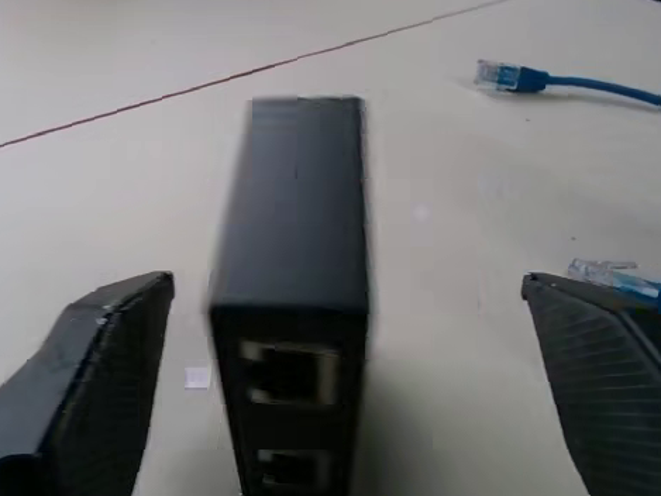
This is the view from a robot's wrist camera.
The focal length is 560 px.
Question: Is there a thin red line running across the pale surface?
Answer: Yes

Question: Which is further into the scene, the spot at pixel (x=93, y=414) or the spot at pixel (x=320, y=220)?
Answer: the spot at pixel (x=320, y=220)

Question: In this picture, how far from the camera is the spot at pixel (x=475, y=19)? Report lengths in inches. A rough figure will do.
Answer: 15 in

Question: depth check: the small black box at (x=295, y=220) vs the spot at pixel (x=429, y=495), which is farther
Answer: the spot at pixel (x=429, y=495)

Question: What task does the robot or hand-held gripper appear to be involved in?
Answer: Handling network cables and a device

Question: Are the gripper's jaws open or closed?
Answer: Open

